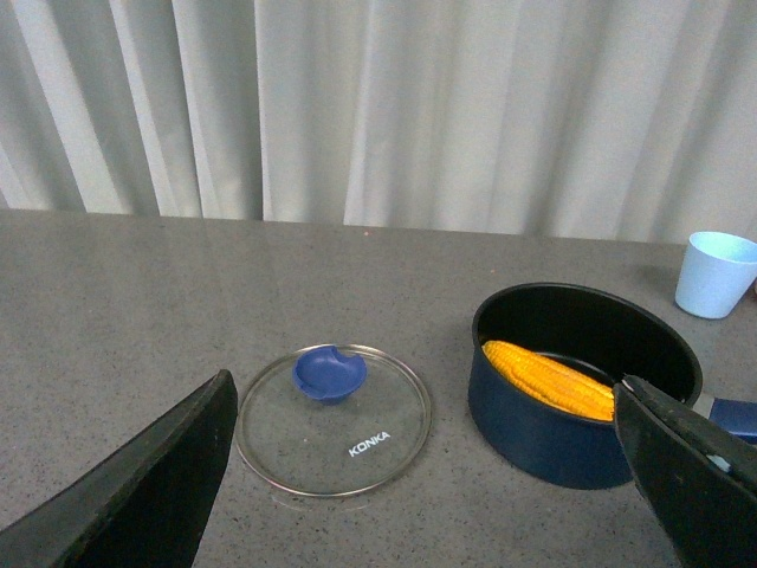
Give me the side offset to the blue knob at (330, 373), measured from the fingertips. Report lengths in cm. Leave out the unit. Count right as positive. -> -4.8
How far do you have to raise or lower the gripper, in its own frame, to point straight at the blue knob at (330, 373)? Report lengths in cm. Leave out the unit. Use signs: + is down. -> 18.6
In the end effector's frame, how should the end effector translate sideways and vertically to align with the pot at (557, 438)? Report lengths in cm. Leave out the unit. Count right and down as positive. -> (11.6, 18.1)
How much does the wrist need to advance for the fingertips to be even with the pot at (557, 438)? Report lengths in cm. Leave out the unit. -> 15.3
